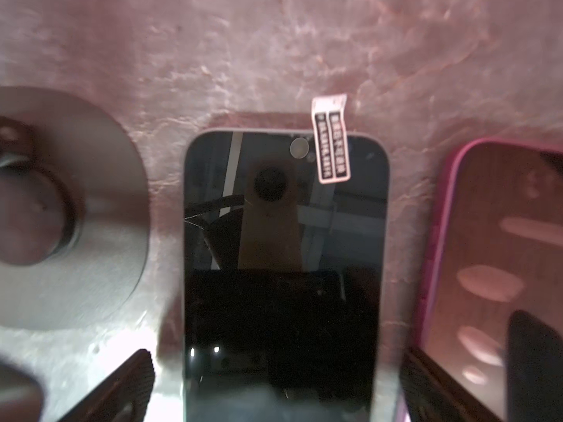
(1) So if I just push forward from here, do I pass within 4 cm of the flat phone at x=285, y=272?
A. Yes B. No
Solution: A. Yes
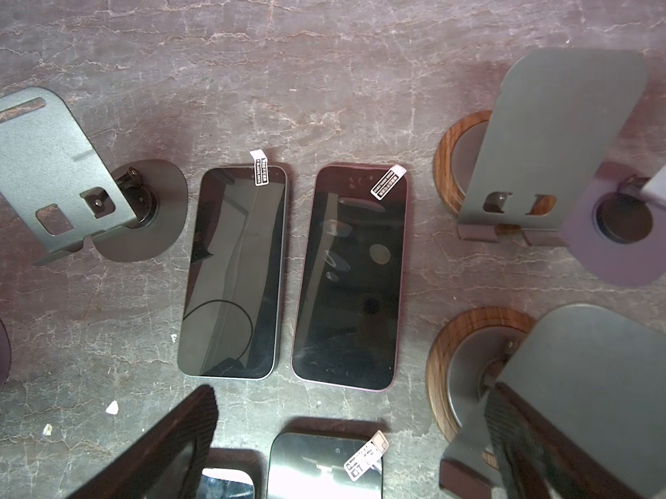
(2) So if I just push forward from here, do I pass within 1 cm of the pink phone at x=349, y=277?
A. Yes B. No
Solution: B. No
